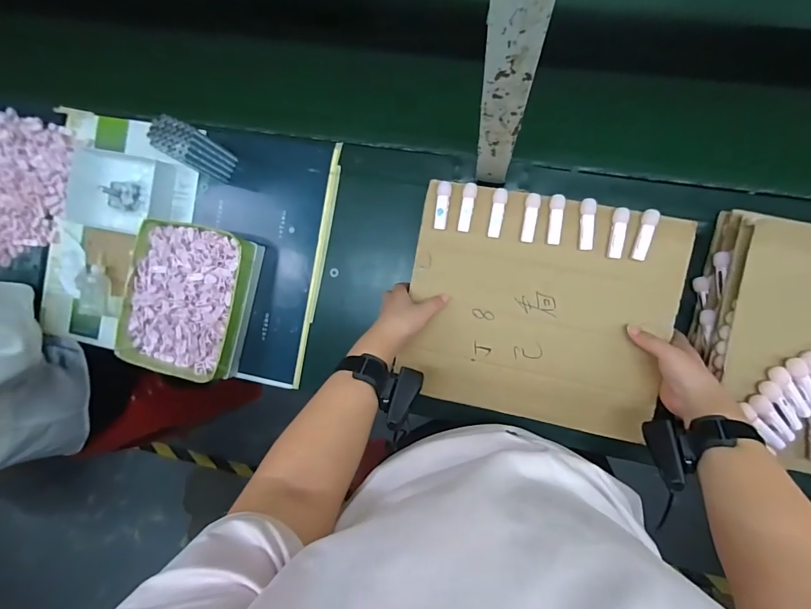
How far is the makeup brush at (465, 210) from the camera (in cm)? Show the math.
Edges: (471, 182), (463, 232)
Actual span across the line of sight ≈ 6.8 cm
Apparent span = √((471 − 463)² + (232 − 182)²) = 51 px
Focal length ≈ 400 px
Depth = focal length × actual span / apparent span = 400 × 6.8 / 51 = 53.3 cm
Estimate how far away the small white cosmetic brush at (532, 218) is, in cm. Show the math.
Edges: (534, 193), (527, 242)
Actual span across the line of sight ≈ 6.7 cm
Apparent span = √((534 − 527)² + (242 − 193)²) = 49 px
Depth = focal length × actual span / apparent span = 400 × 6.7 / 49 = 54.7 cm
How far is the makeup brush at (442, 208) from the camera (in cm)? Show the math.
Edges: (445, 180), (439, 229)
Actual span across the line of sight ≈ 6.7 cm
Apparent span = √((445 − 439)² + (229 − 180)²) = 49 px
Depth = focal length × actual span / apparent span = 400 × 6.7 / 49 = 54.7 cm
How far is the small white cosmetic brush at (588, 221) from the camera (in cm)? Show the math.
Edges: (589, 198), (584, 250)
Actual span across the line of sight ≈ 6.9 cm
Apparent span = √((589 − 584)² + (250 − 198)²) = 52 px
Depth = focal length × actual span / apparent span = 400 × 6.9 / 52 = 53.1 cm
